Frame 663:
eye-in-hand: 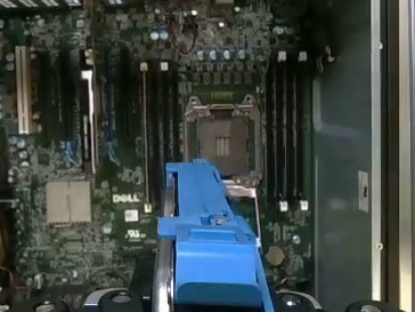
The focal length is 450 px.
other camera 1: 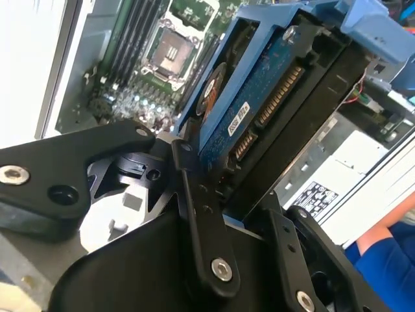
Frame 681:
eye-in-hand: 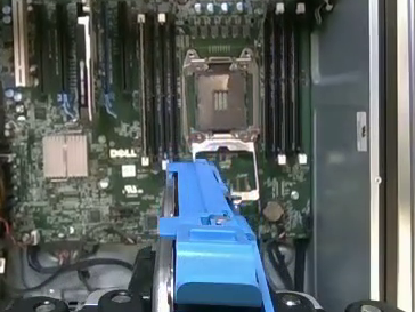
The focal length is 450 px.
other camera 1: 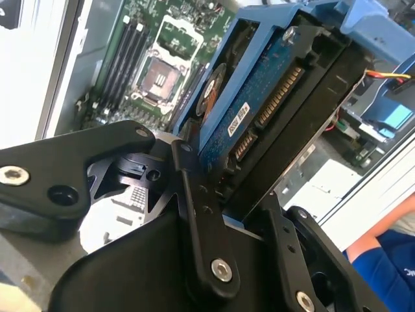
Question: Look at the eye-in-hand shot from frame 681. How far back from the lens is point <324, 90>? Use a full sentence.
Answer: Relative to the camera, point <324, 90> sits at a depth of 44.5 centimeters.

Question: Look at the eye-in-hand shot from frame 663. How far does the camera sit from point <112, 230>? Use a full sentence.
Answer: The range from the camera to point <112, 230> is 46.3 centimeters.

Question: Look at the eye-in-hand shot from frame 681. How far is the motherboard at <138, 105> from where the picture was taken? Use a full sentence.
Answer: The camera is separated from the motherboard at <138, 105> by 45.2 centimeters.

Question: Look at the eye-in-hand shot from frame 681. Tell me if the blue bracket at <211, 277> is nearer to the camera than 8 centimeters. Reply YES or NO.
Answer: NO

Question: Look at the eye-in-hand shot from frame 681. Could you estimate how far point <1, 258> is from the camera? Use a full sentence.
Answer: The range from the camera to point <1, 258> is 42.3 centimeters.

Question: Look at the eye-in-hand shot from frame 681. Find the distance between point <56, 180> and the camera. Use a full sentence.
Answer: Point <56, 180> sits 44.7 centimeters from the camera.

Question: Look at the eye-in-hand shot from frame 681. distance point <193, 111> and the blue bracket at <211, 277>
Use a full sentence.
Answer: As the crow flies, point <193, 111> to the blue bracket at <211, 277> is 36.0 centimeters.

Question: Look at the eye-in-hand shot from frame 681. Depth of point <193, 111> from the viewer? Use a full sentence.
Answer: Looking through the camera, point <193, 111> is about 45.7 centimeters away.

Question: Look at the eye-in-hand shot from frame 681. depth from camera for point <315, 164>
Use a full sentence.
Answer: Along the camera's viewing axis, point <315, 164> is 47.4 centimeters out.

